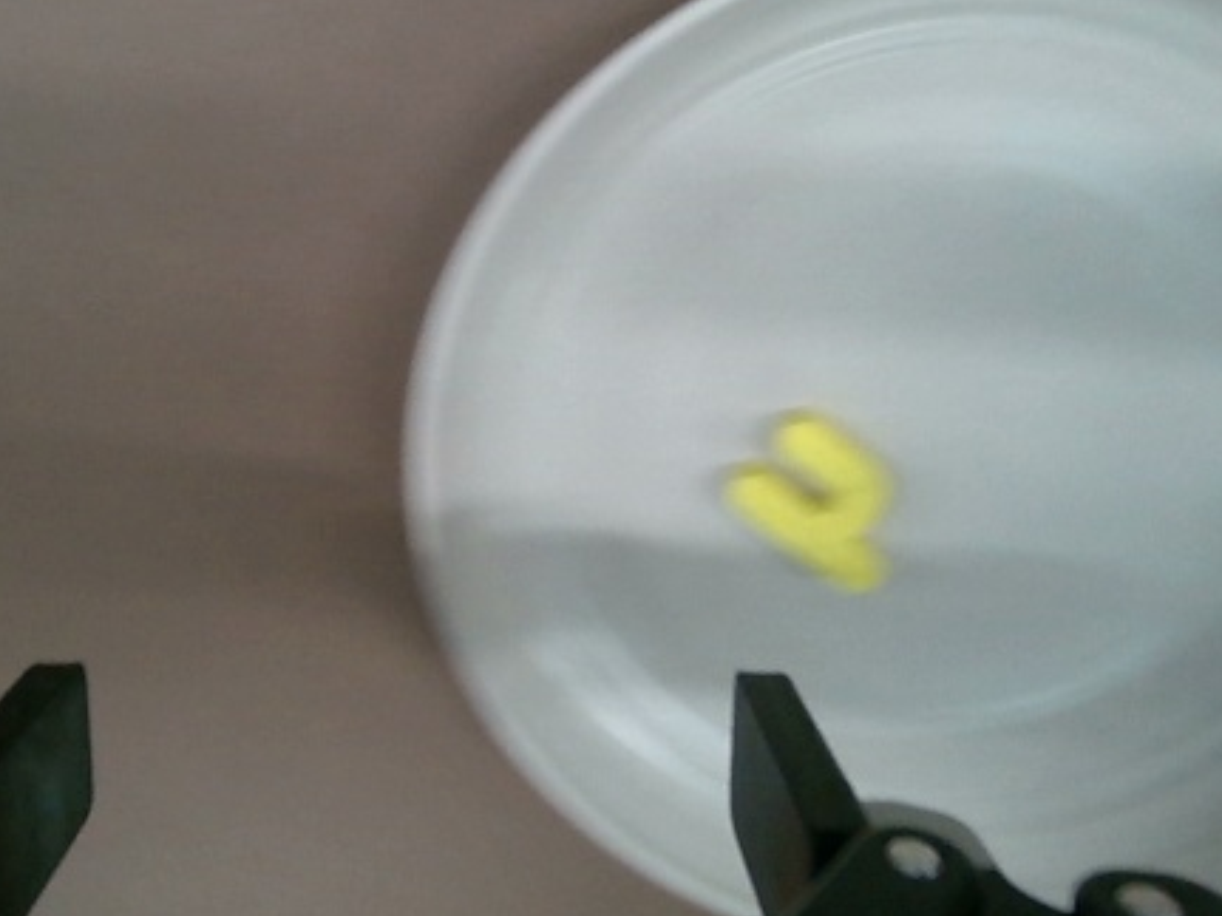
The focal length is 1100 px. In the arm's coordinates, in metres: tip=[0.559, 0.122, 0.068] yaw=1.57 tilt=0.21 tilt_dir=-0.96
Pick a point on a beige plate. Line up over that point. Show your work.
Beige plate: pixel (1169, 95)
Spot straight below the gripper: (480, 537)
Offset right in the image ≈ 0.118 m
Offset up in the image ≈ 0.085 m
Image right, in the arm's axes = (cos(yaw), sin(yaw)) = (cos(1.57), sin(1.57)) = (0.001, 1.000)
Image up, in the arm's axes = (-sin(yaw), cos(yaw)) = (-1.000, 0.001)
Move = offset right × image right + offset up × image up = 0.118 × (0.001, 1.000) + 0.085 × (-1.000, 0.001) = (-0.085, 0.118) m
Goal = tip + move = (0.559, 0.122) + (-0.085, 0.118) = (0.474, 0.240) m
Distance to move = √((-0.085)² + 0.118²) = 0.145 m
Lined up already (within 0.02 m)? 0.145 ≥ 0.02, so no
